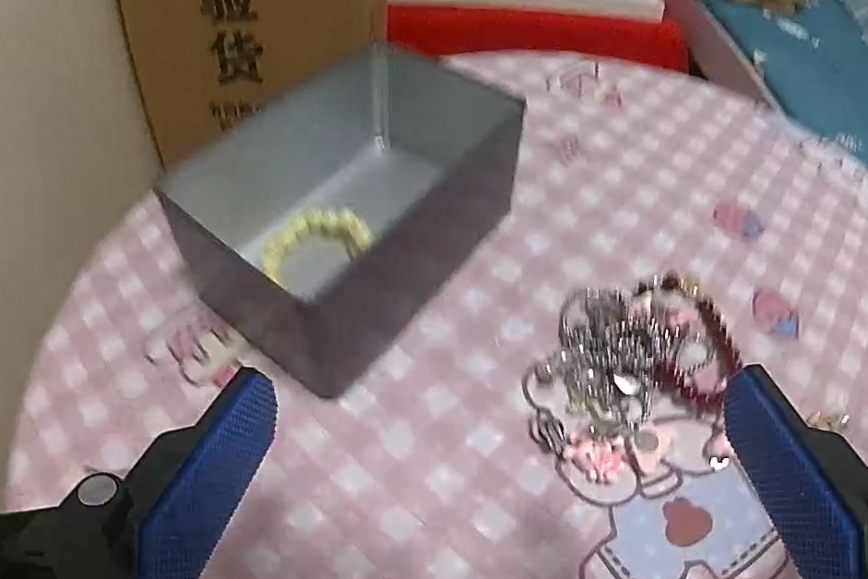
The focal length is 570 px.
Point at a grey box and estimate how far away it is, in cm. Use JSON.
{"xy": [396, 139], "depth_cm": 32.6}
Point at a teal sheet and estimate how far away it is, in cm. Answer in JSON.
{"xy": [857, 77], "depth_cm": 115.5}
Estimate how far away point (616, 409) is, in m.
0.23
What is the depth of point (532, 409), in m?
0.22
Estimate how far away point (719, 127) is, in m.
0.38
